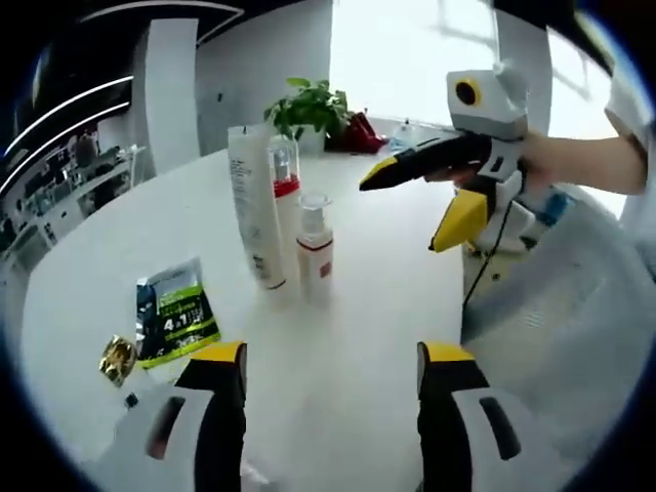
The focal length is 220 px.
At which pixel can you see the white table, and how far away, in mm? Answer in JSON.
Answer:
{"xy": [349, 338], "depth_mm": 210}

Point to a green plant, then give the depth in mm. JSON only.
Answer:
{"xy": [308, 108], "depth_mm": 737}

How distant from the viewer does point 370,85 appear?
5.943 ft

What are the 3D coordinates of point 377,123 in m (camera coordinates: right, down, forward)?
(0.474, -1.300, 2.011)

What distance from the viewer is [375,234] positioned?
37.0 cm

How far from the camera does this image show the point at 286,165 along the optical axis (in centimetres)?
19.6

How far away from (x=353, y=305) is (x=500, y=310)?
0.177 metres

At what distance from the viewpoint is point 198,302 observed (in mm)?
228

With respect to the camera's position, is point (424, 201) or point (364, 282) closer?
point (364, 282)

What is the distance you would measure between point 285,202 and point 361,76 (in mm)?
2386

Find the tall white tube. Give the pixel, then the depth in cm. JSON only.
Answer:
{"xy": [256, 205], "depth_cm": 17.2}

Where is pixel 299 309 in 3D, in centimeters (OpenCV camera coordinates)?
(-3.8, 7.1, 23.8)

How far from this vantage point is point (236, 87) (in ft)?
7.178

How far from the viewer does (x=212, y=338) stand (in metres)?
0.194

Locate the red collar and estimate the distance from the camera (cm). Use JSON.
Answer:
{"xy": [286, 189], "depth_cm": 19.8}

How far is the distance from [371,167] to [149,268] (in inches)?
27.62

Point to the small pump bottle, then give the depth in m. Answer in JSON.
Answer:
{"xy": [315, 251], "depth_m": 0.195}

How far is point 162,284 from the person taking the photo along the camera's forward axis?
242 mm

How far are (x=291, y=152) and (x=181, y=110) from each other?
2.907 metres

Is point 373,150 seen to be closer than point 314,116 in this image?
No

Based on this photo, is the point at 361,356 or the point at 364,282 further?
the point at 364,282

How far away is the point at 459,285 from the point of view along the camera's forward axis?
0.270m
